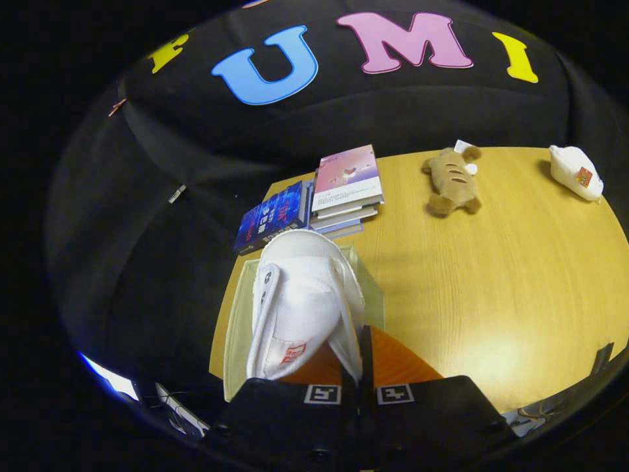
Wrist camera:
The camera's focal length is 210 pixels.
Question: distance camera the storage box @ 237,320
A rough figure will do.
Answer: About 27 cm.

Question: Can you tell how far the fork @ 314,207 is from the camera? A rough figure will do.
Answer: No fork in view, so I can't say.

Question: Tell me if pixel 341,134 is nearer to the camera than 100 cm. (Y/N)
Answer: Y.

